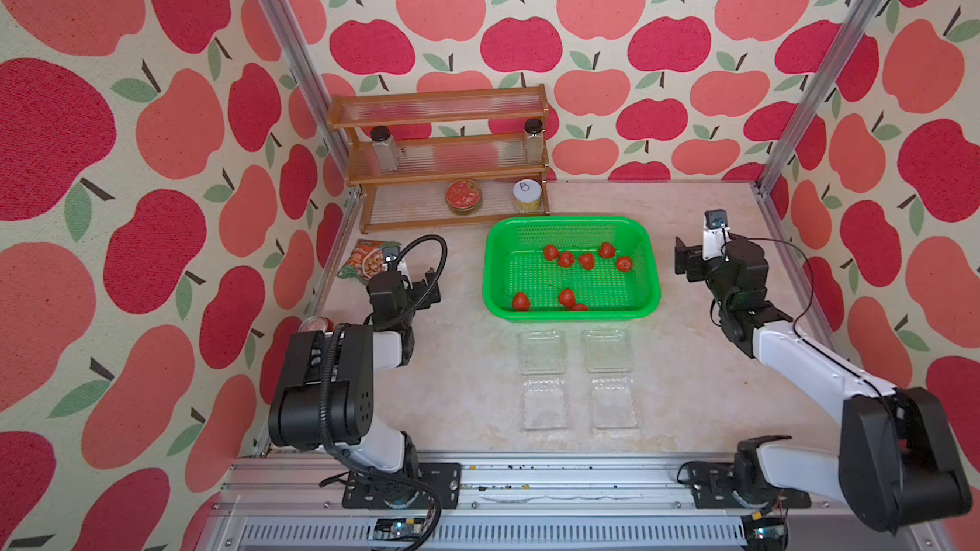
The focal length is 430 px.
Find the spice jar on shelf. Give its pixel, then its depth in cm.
(534, 134), 100.2 cm
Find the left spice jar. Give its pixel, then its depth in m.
(382, 138), 0.983 m
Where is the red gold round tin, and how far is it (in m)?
(463, 196), 1.138 m
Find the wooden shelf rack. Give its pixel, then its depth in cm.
(418, 159), 116.8 cm
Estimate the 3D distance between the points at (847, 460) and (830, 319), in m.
0.66
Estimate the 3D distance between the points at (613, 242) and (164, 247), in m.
0.85
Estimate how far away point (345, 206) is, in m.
1.23
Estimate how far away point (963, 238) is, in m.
0.68
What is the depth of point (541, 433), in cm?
81.1
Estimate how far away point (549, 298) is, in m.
1.00
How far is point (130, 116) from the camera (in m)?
0.57
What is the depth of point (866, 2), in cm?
85.5
